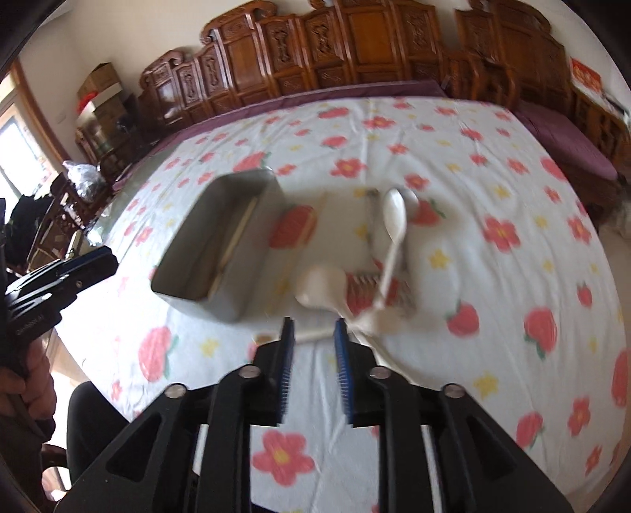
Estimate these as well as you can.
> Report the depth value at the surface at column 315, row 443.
6.5 inches.
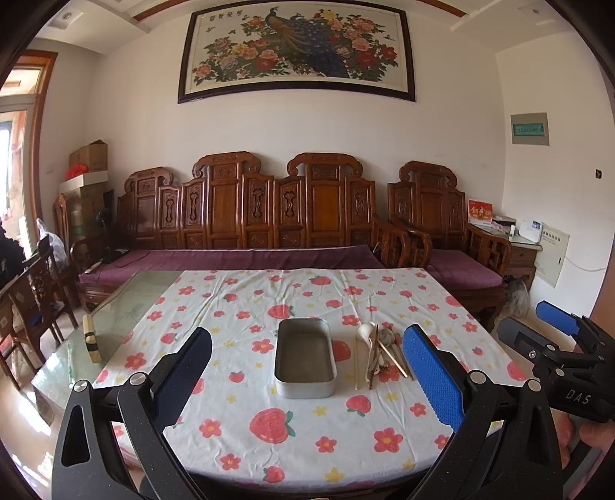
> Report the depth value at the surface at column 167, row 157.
57.9 inches.
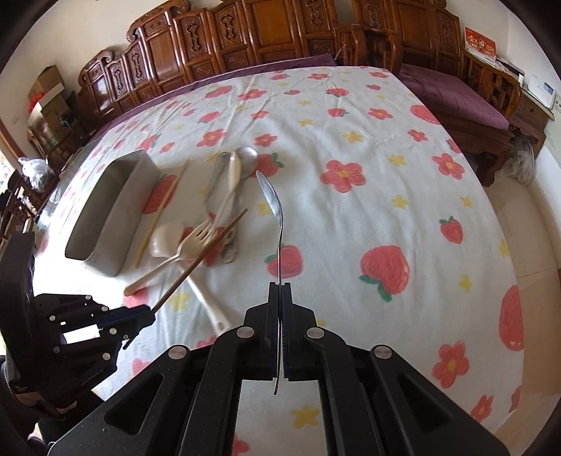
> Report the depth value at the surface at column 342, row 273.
7.4 inches.
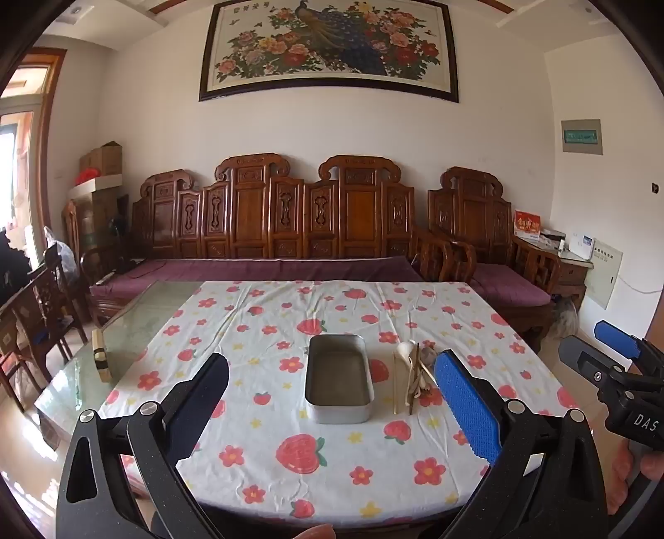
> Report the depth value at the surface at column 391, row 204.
59.6 inches.
